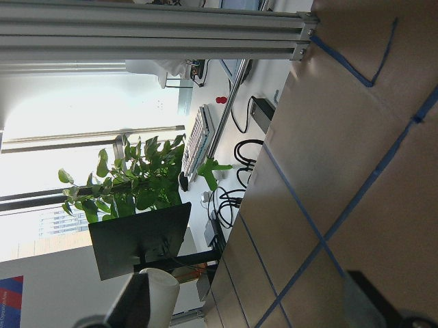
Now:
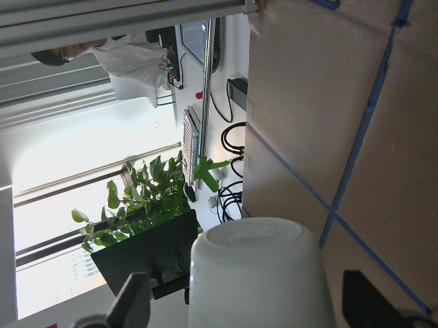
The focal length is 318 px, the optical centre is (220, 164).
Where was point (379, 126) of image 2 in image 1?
[380, 188]
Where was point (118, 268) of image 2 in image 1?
[108, 241]
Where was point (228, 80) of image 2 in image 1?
[252, 97]
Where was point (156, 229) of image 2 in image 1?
[152, 213]
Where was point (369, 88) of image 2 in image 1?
[380, 157]
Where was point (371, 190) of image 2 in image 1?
[360, 234]
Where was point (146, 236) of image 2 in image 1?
[141, 218]
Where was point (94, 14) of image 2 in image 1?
[171, 40]
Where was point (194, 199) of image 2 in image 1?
[186, 189]
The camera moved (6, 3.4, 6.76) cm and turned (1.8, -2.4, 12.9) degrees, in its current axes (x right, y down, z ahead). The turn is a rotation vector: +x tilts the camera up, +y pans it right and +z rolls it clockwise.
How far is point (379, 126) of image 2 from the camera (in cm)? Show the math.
In image 1: (380, 188)
Lens distortion: small
With the camera's turn undone = (380, 188) rotated by (-1.8, 2.4, -12.9) degrees = (400, 160)
Shift in y = 160 - 126 = 34 px
Pixels from centre = 160 - 164 = -4 px
Depth = (focal length * move down - pixels from centre * move ahead) / shift = (318 * 3.4 - (-4) * 6.76) / 34 = (1081.2 - (-27.04)) / 34 = 1108.24 / 34 = 32.6 cm
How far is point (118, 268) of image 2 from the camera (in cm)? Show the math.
In image 1: (108, 241)
Lens distortion: small
With the camera's turn undone = (108, 241) rotated by (-1.8, 2.4, -12.9) degrees = (143, 272)
Shift in x = 143 - 118 = 25 px
Pixels from centre = 143 - 220 = -77 px
Depth = (focal length * move right - pixels from centre * move ahead) / shift = (318 * 6 - (-77) * 6.76) / 25 = (1908 - (-520.52)) / 25 = 2428.52 / 25 = 97.1 cm
